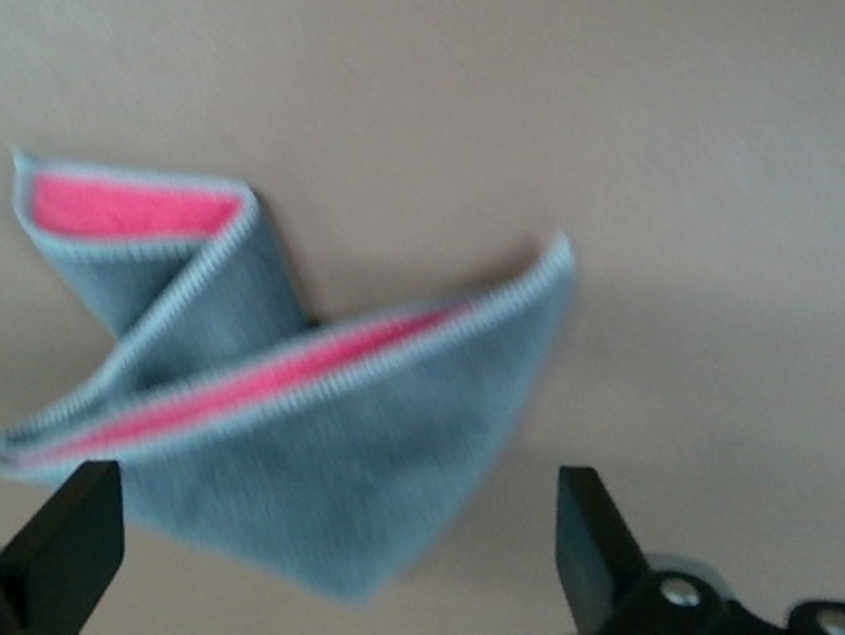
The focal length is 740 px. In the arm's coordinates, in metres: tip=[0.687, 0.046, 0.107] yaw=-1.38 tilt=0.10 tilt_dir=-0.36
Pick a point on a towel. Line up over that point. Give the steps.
Towel: pixel (296, 399)
Spot straight below the gripper: (348, 381)
Gap right in the picture ≈ -0.017 m
Gap up in the picture ≈ -0.005 m
Picture right, in the arm's axes = (cos(yaw), sin(yaw)) = (cos(-1.38), sin(-1.38)) = (0.190, -0.982)
Picture up, in the arm's axes = (-sin(yaw), cos(yaw)) = (0.982, 0.190)
Move = gap right * picture right + gap up * picture up = -0.017 * (0.190, -0.982) + (-0.005) * (0.982, 0.190) = (-0.008, 0.016) m
New position = tip + move = (0.687, 0.046) + (-0.008, 0.016) = (0.679, 0.062) m
Length of the move = sqrt((-0.008)^2 + 0.016^2) = 0.018 m
Already lined up (within 0.02 m)? 0.018 < 0.02, so yes
